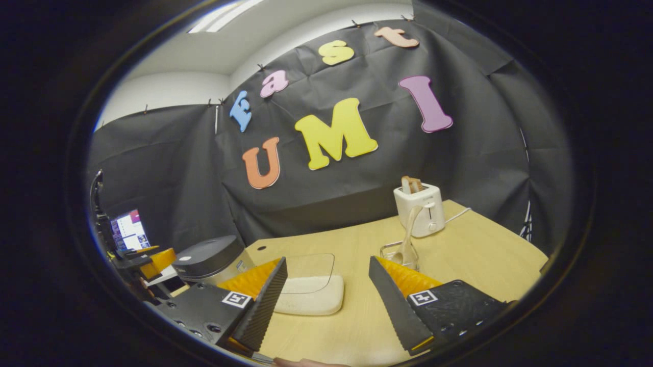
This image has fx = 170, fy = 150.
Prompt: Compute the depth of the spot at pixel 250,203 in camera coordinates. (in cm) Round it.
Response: 103 cm.

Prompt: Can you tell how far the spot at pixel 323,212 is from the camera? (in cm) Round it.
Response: 85 cm.

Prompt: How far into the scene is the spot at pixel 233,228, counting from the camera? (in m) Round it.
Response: 1.18 m.

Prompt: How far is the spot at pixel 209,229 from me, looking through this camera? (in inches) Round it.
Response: 40 in.

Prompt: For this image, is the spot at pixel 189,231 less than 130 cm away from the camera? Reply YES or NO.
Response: YES.

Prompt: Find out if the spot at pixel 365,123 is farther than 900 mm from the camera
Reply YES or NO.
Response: NO.

